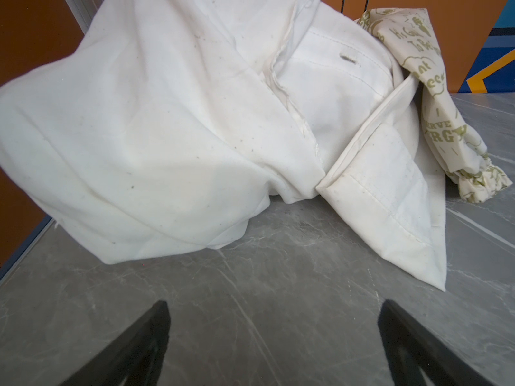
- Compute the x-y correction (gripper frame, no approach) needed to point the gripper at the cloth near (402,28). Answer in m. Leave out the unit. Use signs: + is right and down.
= (0.112, -0.120)
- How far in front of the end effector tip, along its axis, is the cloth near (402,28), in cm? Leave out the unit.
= 16.4
